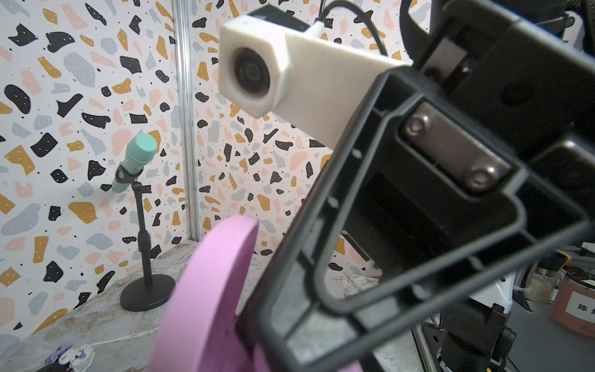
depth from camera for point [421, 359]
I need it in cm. The camera is 41.4 cm from point [421, 359].
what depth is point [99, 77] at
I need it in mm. Around 491 mm.
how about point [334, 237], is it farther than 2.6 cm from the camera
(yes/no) yes
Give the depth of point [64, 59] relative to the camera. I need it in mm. The depth is 428 mm.
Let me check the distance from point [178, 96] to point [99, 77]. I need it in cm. About 24.1 cm apart.
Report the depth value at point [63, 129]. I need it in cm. Roughly 43.1 cm.
